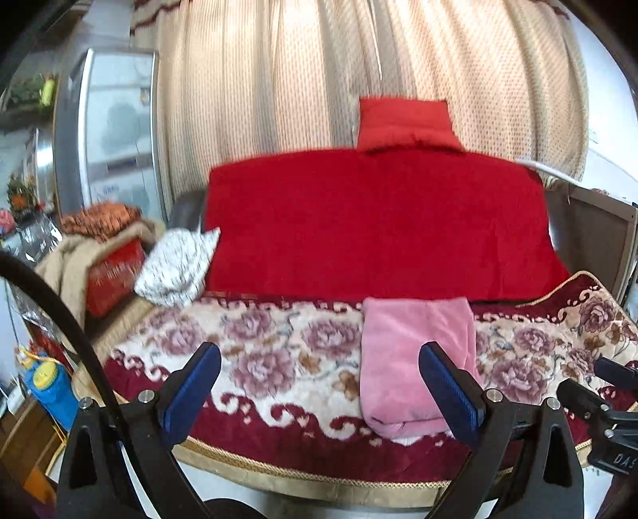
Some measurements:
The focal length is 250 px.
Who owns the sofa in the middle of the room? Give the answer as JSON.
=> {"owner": null, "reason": "The photo can't show who owns the sofa."}
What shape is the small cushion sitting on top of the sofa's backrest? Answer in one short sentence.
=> It is roughly rectangular.
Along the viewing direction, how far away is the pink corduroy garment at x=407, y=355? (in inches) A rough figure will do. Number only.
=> 13
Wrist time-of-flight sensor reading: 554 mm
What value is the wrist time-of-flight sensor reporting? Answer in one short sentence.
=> The wrist time-of-flight sensor reads 554 mm.
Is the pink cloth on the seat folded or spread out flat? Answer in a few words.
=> It is folded.
